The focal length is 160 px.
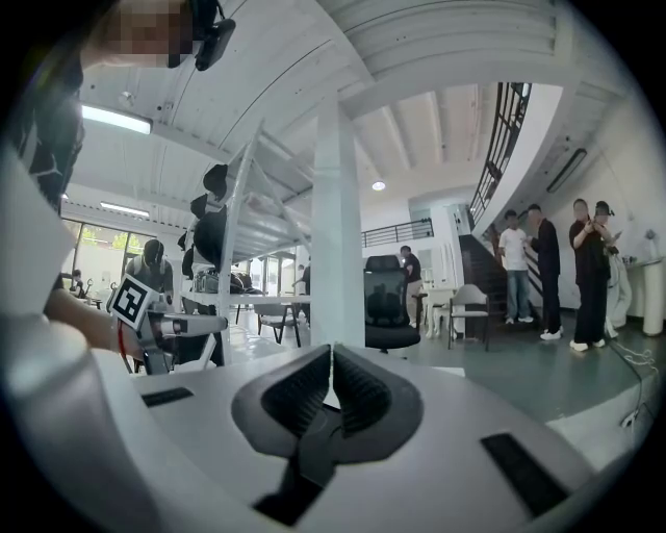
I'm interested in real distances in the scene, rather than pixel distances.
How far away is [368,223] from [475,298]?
5040 mm

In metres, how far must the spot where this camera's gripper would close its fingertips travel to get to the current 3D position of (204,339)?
0.267

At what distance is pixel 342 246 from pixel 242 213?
52.7 centimetres

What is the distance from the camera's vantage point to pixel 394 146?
4496 millimetres

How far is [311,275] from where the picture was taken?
856mm

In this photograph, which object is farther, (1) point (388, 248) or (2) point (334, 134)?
(1) point (388, 248)

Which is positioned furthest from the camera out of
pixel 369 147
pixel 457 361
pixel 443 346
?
pixel 369 147

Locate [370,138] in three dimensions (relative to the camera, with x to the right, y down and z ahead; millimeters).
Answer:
(1171, -4282, 4280)

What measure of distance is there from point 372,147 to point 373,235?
326.3 cm

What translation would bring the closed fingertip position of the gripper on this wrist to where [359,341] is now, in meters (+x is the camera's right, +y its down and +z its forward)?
(0.143, 0.372, 0.733)

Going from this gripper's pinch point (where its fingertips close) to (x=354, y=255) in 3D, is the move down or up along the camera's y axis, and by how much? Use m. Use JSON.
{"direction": "up", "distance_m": 0.121}

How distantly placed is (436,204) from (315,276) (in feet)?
20.093

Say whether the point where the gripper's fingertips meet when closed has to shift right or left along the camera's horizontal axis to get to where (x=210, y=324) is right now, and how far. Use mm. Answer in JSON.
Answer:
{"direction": "left", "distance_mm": 199}

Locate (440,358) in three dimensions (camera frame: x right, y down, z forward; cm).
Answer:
(117.6, 102.1, 141.6)

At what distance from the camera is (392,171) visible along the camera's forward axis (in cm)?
565.7

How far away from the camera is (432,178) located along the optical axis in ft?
16.019

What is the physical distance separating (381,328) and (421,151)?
634.5 centimetres

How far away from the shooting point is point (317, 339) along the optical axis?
2.584 ft

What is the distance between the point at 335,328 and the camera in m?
0.738

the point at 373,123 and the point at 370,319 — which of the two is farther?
the point at 373,123

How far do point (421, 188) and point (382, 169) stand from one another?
1.766 meters

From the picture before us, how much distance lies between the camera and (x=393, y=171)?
5.658 m

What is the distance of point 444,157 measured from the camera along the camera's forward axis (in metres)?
4.348

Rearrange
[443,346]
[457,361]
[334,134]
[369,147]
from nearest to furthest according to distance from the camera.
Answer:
[334,134] < [457,361] < [443,346] < [369,147]

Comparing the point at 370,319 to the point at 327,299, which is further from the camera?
the point at 370,319

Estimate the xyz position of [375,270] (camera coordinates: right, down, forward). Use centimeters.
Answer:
(37.0, 2.4, 144.3)

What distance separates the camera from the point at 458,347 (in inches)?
63.04
